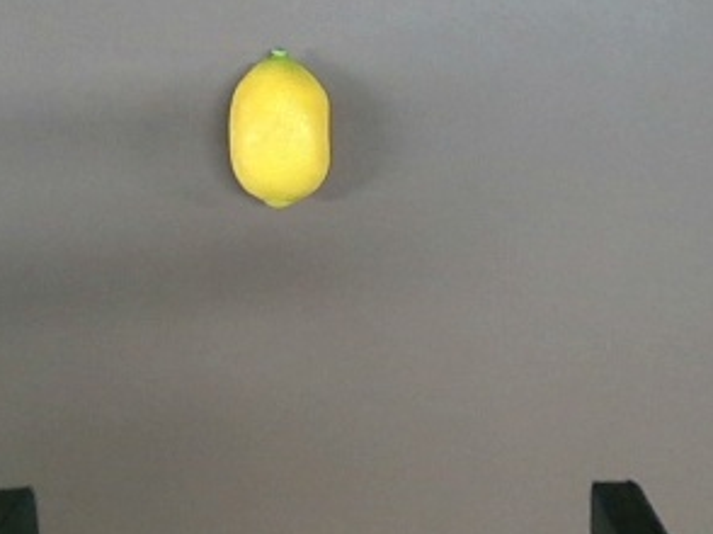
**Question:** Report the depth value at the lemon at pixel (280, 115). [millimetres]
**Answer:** about 538 millimetres

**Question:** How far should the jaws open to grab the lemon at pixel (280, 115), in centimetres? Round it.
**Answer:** about 6 centimetres

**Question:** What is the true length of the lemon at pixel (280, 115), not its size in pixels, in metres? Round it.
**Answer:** about 0.09 metres

